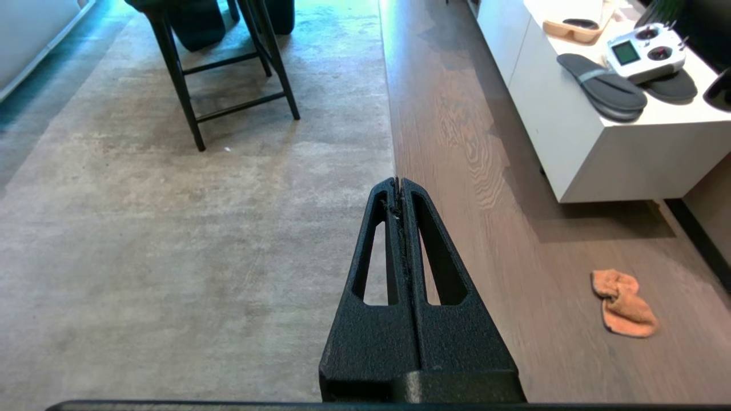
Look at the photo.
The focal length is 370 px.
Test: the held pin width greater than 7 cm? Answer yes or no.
I can't tell, because I don't see any held pin.
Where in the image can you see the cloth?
(622, 305)
